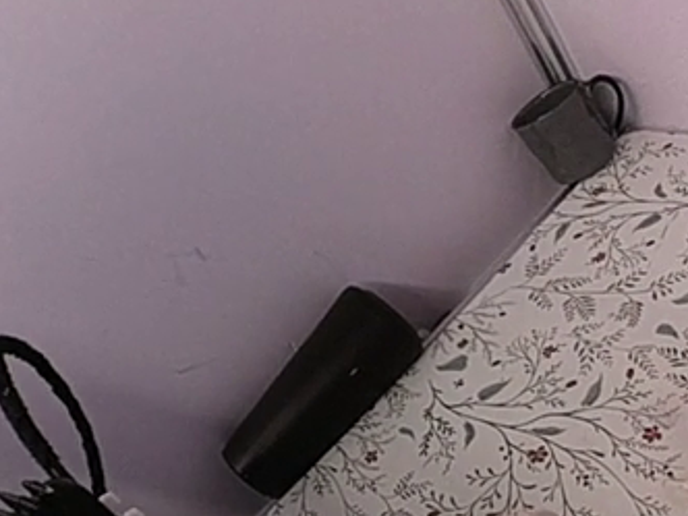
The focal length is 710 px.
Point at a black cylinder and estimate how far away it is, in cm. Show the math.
Location: (365, 345)
Opposite edges: (239, 473), (393, 311)
Apparent size = sqrt((393 - 239)^2 + (473 - 311)^2) = 224 px
Physical size ≈ 20.9 cm
Depth = focal length * physical size / apparent size = 710 * 20.9 / 224 = 66.2 cm
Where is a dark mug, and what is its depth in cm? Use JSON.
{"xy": [566, 127], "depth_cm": 71.0}
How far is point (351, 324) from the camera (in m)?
0.656
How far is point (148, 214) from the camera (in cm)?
60.5
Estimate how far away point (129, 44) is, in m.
0.557
